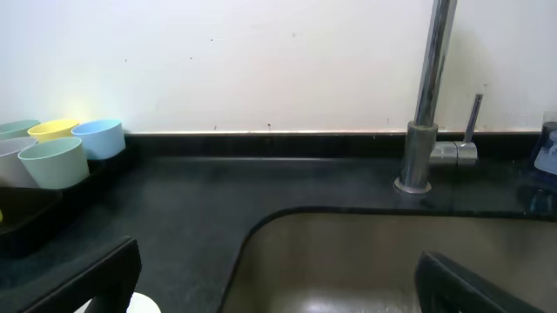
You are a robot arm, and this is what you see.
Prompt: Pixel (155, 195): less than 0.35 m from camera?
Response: no

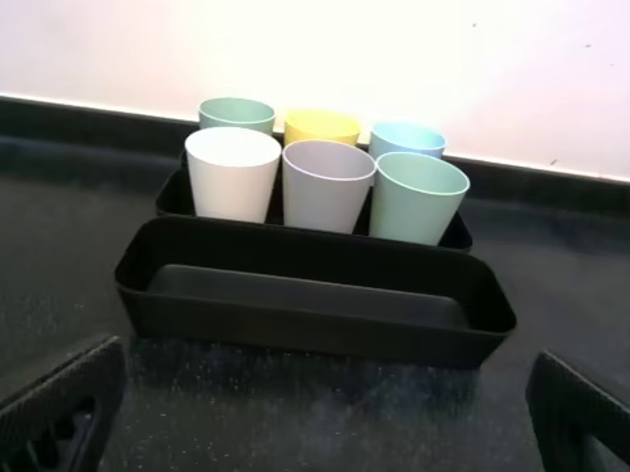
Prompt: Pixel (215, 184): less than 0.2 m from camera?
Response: no

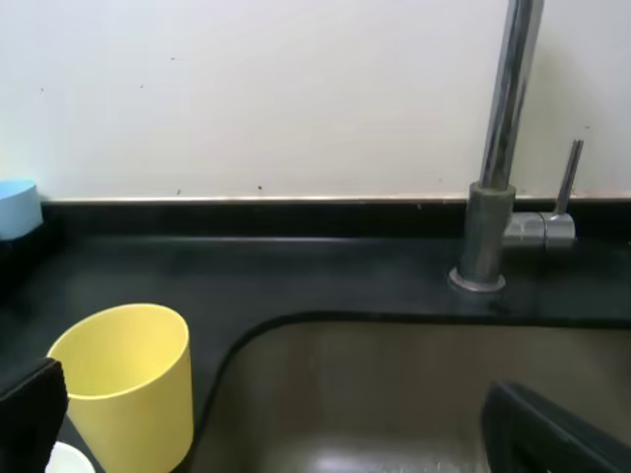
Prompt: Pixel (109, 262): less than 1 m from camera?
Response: yes

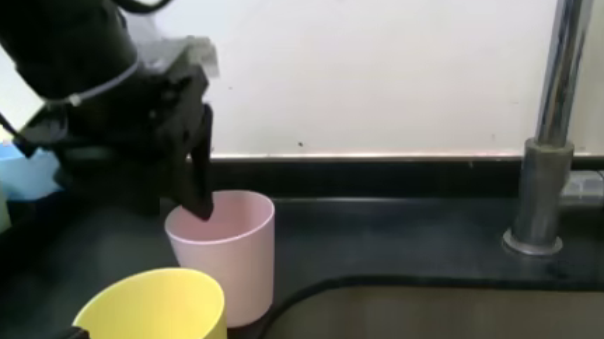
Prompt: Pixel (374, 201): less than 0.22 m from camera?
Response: no

